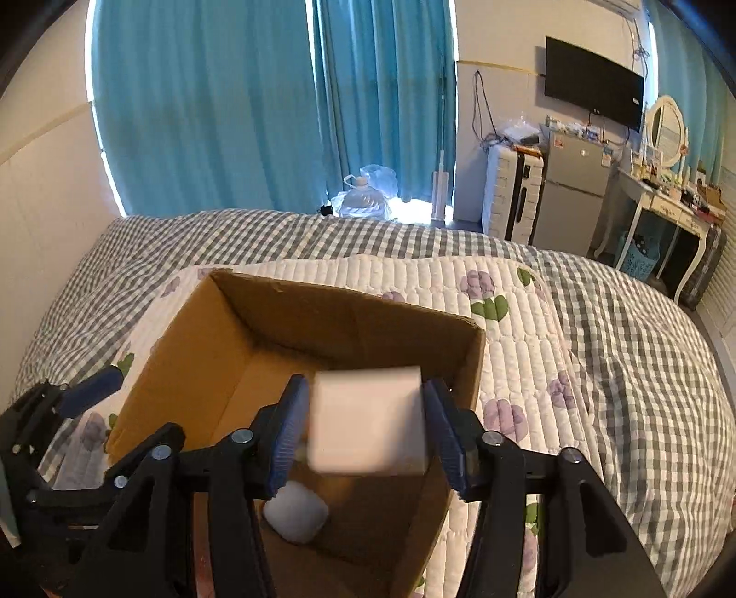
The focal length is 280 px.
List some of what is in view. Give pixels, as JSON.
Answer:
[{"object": "grey checked cover", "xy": [620, 349]}]

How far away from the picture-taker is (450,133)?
1.574m

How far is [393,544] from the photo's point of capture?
16.0 centimetres

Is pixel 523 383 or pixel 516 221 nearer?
pixel 523 383

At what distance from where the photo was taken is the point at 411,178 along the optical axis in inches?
73.99

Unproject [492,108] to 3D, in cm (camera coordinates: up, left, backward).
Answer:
(123.3, -77.1, -130.5)

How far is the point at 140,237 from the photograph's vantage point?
0.527 meters

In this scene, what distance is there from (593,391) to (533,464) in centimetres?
23.3

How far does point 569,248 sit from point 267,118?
1.852m

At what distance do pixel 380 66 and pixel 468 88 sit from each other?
604 mm

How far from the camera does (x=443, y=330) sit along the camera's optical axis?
0.177 metres

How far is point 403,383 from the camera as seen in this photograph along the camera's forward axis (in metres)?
0.114

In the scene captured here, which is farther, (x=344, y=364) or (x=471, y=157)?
(x=471, y=157)

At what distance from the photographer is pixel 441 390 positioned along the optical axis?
0.104 metres

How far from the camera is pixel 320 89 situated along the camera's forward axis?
4.926 ft

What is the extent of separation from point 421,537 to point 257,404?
7.56 inches

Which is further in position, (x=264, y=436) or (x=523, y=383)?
(x=523, y=383)

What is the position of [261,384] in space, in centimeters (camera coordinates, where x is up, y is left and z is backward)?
(-7.6, 10.6, -26.2)
